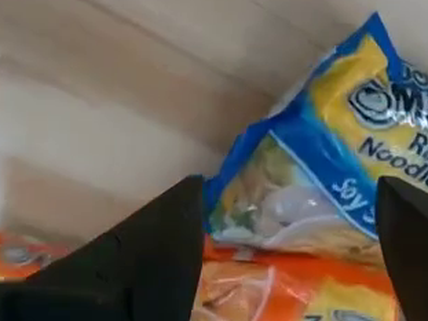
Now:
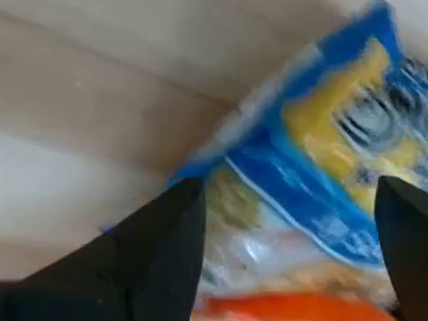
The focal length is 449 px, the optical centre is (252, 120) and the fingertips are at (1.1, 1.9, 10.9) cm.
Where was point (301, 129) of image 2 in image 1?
[321, 105]
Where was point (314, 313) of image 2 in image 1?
[337, 274]
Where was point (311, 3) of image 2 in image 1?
[337, 22]
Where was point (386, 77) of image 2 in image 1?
[389, 76]
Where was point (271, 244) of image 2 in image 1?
[303, 204]
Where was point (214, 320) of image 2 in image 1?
[255, 268]
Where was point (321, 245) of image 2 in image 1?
[342, 212]
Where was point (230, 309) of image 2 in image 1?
[268, 260]
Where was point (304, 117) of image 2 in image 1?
[323, 96]
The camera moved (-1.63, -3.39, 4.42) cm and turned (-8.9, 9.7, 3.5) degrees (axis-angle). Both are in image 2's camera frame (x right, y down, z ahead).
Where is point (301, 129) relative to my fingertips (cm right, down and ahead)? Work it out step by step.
In image 1: (321, 105)
Lens distortion: small
Corrected for the turn = (321, 105) rotated by (8.9, -9.7, -3.5) degrees = (242, 33)
Shift in y = 33 - 129 = -96 px
Pixels from centre = 33 - 120 = -87 px
Depth = (focal length * move down - pixels from centre * move ahead) / shift = (449 * (-3.39) - (-87) * 4.42) / (-96) = (-1522.11 - (-384.54)) / (-96) = -1137.57 / (-96) = 11.8 cm
Right of the camera = (x - centre x) * depth / focal length = (301 - 252) * 11.8 / 449 = 1.3 cm
Down from the camera = (y - centre y) * depth / focal length = (129 - 120) * 11.8 / 449 = 0.2 cm
From the fingertips = (right, down, depth) - fingertips = (1.3, 0.2, 11.8) - (1.1, 1.9, 10.9) = (0.2, -1.7, 0.9) cm
If I closed now, would that point be between the fingertips? maybe
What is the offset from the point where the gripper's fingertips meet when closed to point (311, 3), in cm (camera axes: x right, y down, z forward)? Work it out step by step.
In image 1: (337, 22)
Lens distortion: small
Corrected for the turn = (337, 22) rotated by (8.9, -9.7, -3.5) degrees = (254, -55)
Shift in y = -55 - 3 = -58 px
Pixels from centre = -55 - 120 = -175 px
Depth = (focal length * move down - pixels from centre * move ahead) / shift = (449 * (-3.39) - (-175) * 4.42) / (-58) = (-1522.11 - (-773.5)) / (-58) = -748.61 / (-58) = 12.9 cm
Right of the camera = (x - centre x) * depth / focal length = (311 - 252) * 12.9 / 449 = 1.7 cm
Down from the camera = (y - centre y) * depth / focal length = (3 - 120) * 12.9 / 449 = -3.4 cm
From the fingertips = (right, down, depth) - fingertips = (1.7, -3.4, 12.9) - (1.1, 1.9, 10.9) = (0.6, -5.3, 2.0) cm
If I closed now, would that point be between the fingertips? no
